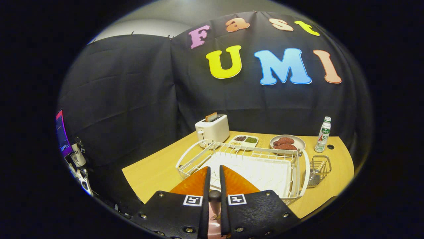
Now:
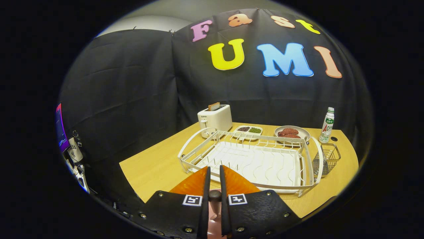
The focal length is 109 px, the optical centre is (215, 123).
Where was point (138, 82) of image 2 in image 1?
[138, 90]
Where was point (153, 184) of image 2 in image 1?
[153, 189]
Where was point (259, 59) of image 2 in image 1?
[256, 67]
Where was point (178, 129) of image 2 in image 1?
[177, 137]
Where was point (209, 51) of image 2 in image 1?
[207, 58]
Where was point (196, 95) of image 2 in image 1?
[194, 104]
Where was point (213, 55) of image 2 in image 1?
[211, 63]
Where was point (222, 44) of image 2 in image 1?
[220, 51]
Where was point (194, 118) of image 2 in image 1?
[193, 126]
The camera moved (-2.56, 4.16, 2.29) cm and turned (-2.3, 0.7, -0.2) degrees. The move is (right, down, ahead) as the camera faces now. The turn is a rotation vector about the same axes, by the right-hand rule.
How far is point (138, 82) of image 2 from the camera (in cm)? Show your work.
Same point in image 1: (138, 90)
Lens distortion: too large to triangulate
Depth ≈ 72.4 cm
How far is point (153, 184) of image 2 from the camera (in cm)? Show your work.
Same point in image 1: (153, 189)
Lens distortion: too large to triangulate
Depth ≈ 27.4 cm
